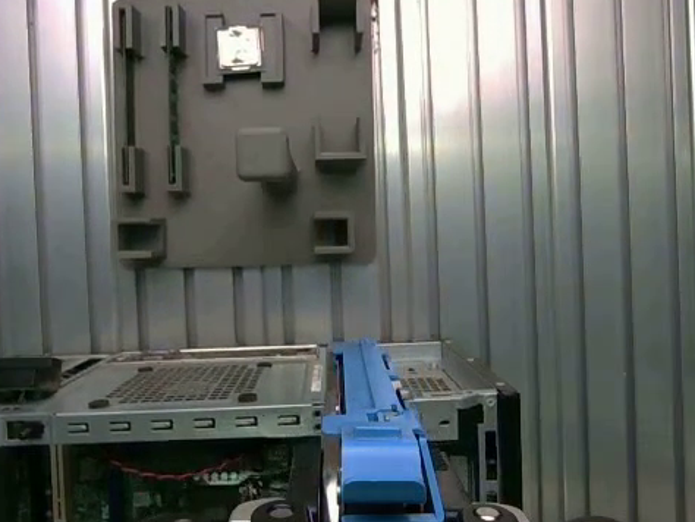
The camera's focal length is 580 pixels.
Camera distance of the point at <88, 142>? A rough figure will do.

0.47 m.

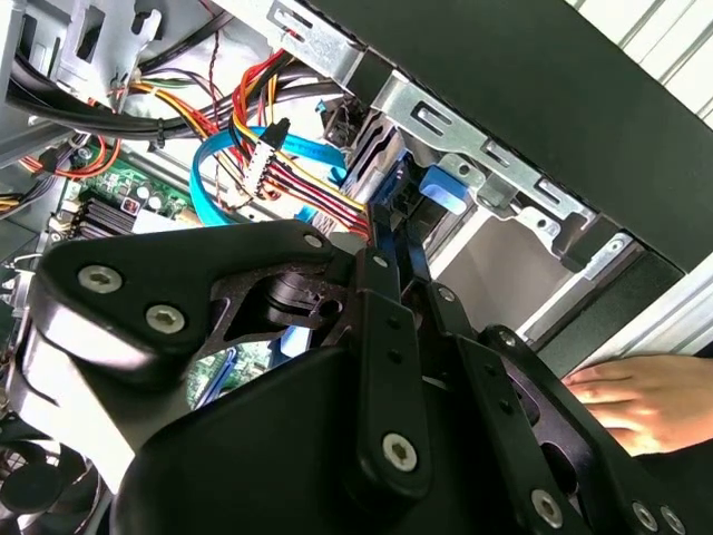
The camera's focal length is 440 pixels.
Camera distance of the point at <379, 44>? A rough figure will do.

0.11 m.

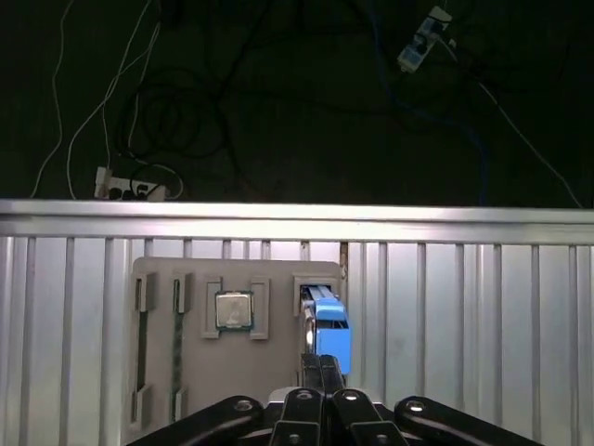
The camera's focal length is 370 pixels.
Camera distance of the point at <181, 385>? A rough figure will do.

0.35 m.

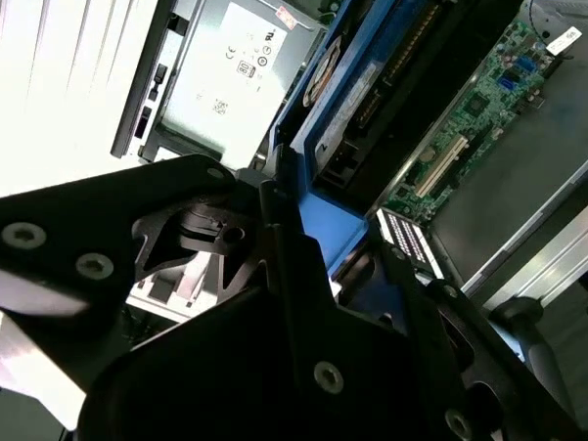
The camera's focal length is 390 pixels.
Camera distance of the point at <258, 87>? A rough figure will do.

0.28 m.

